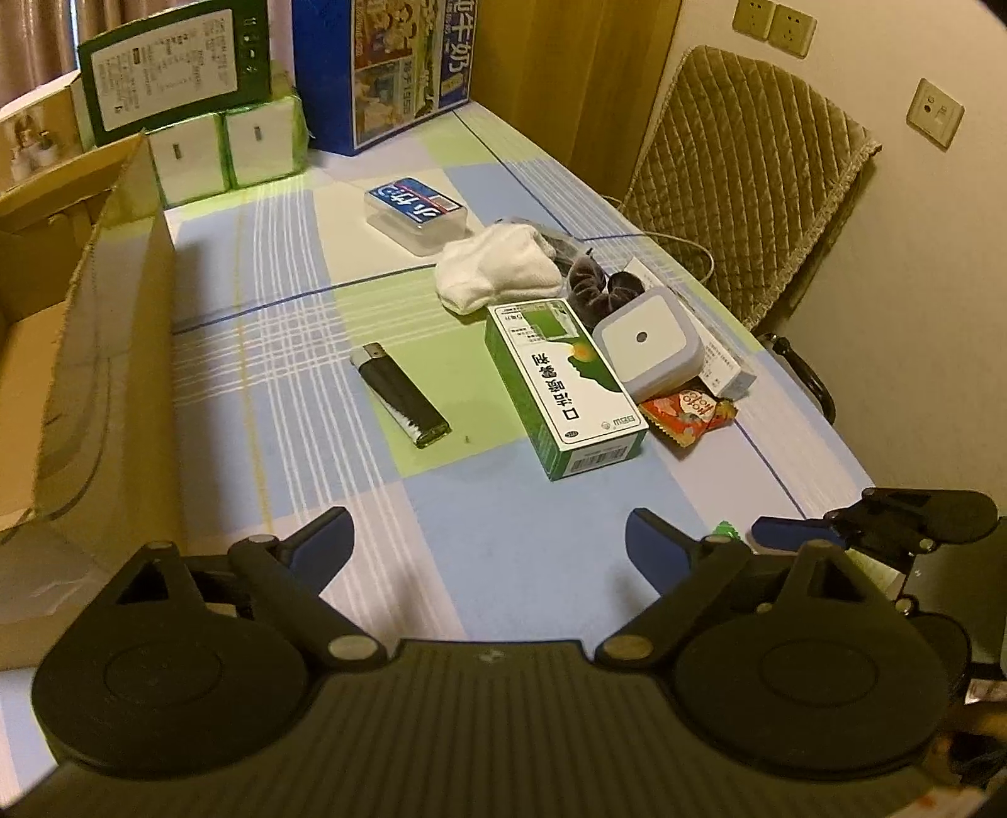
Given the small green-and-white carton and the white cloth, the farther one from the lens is the white cloth.
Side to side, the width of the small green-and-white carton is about 0.061 metres.
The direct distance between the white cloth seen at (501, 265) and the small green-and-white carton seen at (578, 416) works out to 0.119 metres.
